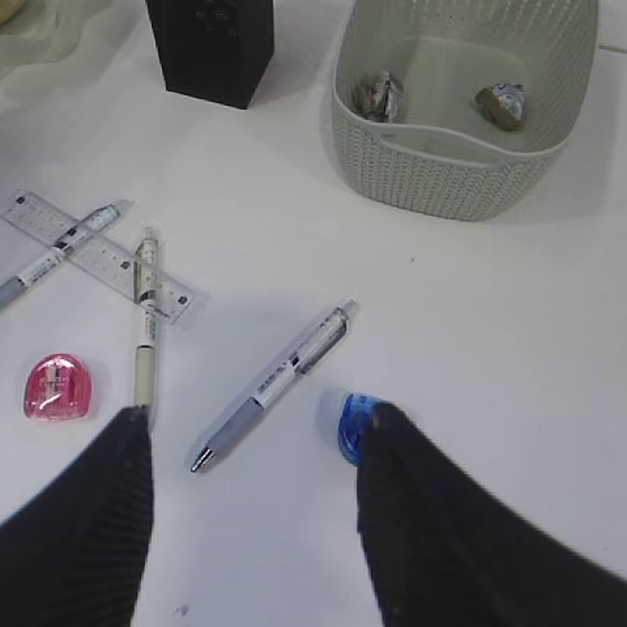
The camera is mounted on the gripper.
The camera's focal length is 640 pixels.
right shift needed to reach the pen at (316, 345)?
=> Yes.
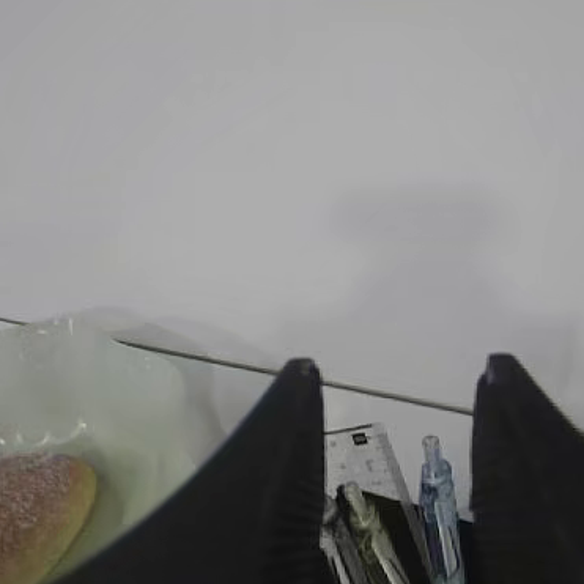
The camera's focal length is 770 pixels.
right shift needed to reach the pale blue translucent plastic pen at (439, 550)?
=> Yes.
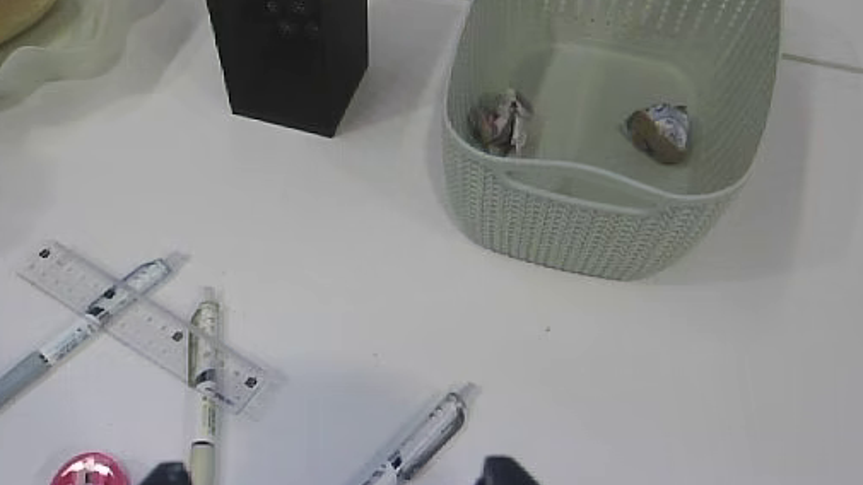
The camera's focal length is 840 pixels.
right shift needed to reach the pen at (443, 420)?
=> Yes.
